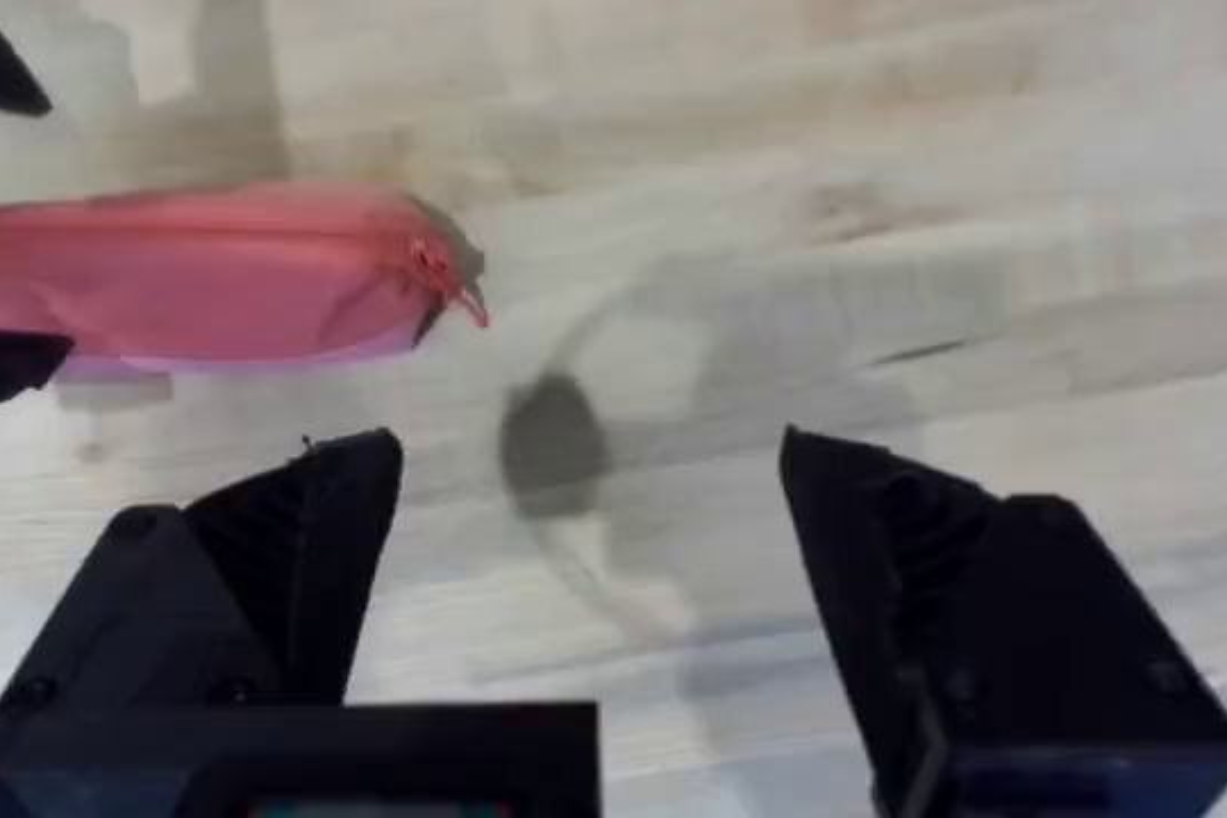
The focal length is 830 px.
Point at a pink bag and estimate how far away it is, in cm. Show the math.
Position in the image: (264, 273)
Opposite edges: (164, 194), (177, 368)
Size in the image = √((177 − 164)² + (368 − 194)²) = 174 px
Physical size ≈ 7.5 cm
Distance = focal length × physical size / size in the image = 830 × 7.5 / 174 = 35.8 cm
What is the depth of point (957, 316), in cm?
39.5
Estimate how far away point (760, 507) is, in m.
0.400
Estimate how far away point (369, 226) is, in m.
0.341
